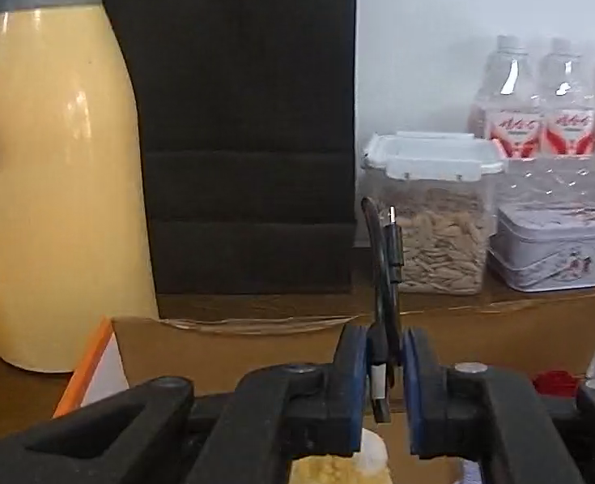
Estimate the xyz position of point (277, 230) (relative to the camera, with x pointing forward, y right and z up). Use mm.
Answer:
(526, -18, 10)

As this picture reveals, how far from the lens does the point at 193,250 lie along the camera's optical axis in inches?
21.10

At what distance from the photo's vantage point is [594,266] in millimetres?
520

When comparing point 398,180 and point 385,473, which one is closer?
point 385,473

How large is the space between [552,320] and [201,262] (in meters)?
0.307

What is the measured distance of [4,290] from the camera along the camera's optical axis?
39.3 cm

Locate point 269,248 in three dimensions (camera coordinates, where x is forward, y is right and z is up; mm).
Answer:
(532, -24, -6)

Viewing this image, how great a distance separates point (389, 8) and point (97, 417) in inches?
22.08

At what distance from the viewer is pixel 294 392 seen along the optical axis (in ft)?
0.324

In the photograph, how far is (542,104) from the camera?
1.859 feet

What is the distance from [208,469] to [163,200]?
0.470m

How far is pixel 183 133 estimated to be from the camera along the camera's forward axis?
1.665 feet

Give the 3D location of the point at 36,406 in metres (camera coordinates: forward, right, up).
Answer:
(0.377, -0.181, -0.113)

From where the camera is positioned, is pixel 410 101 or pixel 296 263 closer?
pixel 296 263

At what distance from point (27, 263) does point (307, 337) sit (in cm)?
19.6

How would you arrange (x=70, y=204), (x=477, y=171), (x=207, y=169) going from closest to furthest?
(x=70, y=204) < (x=477, y=171) < (x=207, y=169)

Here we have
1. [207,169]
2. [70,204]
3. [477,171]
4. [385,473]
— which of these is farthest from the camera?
[207,169]

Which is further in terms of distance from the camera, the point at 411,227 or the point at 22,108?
the point at 411,227

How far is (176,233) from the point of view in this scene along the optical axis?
0.532m

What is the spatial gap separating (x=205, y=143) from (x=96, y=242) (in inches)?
5.87

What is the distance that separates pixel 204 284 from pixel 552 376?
0.320m

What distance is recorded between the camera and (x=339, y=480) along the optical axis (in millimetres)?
223

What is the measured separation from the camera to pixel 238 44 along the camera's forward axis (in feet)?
1.574
